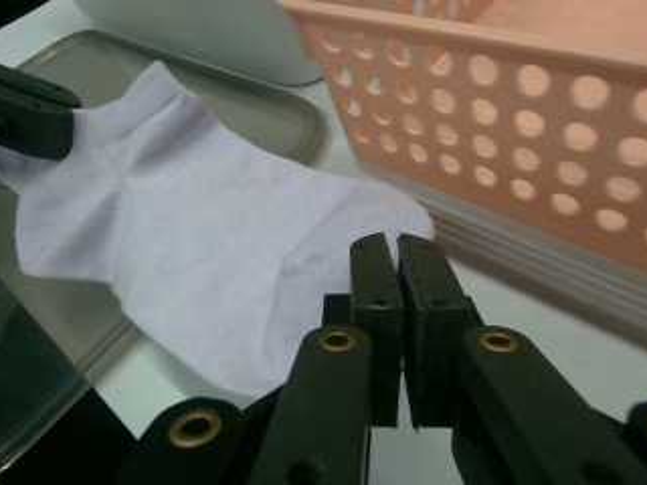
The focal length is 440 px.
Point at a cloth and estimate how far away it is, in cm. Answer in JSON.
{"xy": [174, 217], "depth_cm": 16.7}
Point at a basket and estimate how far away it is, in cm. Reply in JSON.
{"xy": [530, 104], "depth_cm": 12.6}
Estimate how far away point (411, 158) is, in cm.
18.5
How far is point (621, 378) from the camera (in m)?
0.14
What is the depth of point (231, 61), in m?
0.28
